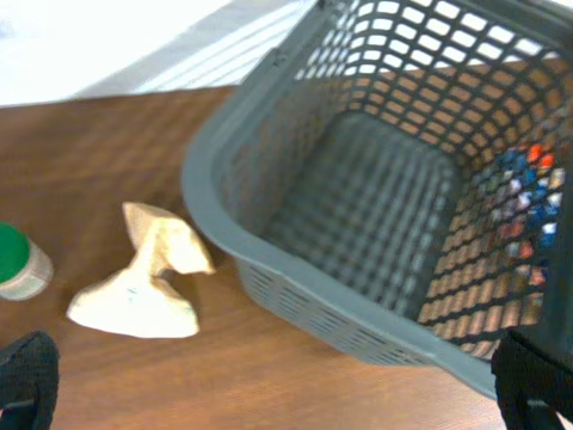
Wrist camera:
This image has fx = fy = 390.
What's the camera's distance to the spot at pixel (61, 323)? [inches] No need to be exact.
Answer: 18 in.
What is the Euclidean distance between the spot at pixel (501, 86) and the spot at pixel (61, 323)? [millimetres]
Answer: 632 mm.
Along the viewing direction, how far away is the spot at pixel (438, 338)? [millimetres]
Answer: 229 mm.
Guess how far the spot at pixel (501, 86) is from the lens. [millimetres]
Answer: 504 mm.
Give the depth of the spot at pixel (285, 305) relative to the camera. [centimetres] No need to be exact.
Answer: 40 cm.
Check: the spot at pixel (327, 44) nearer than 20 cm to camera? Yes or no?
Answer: No.
